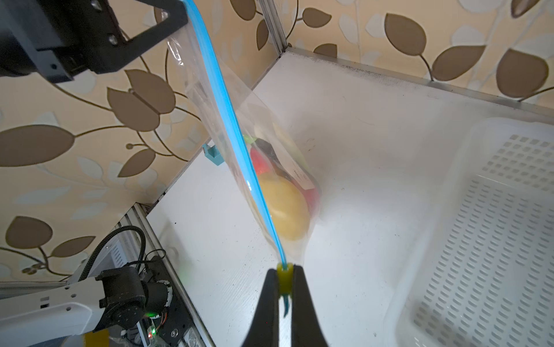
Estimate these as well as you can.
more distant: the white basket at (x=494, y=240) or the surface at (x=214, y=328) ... The surface at (x=214, y=328)
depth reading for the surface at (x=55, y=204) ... 48.8 cm
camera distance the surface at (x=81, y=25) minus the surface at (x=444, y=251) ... -18.0 cm
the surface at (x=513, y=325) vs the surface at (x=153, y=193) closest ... The surface at (x=513, y=325)
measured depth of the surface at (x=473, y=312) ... 28.5 cm
